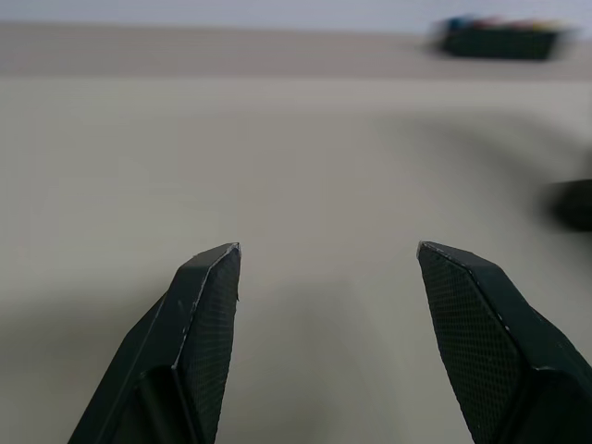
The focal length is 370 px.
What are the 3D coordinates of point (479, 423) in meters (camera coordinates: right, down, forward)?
(0.036, 0.039, 0.070)

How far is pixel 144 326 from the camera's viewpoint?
66 mm

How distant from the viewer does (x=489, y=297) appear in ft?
0.223

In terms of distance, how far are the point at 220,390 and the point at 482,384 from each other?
5.3 cm

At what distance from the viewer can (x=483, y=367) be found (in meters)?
0.069

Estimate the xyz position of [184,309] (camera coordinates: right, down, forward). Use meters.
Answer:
(-0.020, 0.016, 0.067)

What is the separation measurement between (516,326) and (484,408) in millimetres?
19

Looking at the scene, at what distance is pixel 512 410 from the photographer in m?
0.061

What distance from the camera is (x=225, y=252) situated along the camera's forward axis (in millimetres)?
90

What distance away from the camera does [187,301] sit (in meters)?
0.068

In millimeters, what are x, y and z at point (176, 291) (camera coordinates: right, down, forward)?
(-23, 13, 71)

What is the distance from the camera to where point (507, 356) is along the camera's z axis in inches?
2.42

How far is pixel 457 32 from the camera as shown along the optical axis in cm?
47.9

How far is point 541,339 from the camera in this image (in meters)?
0.060
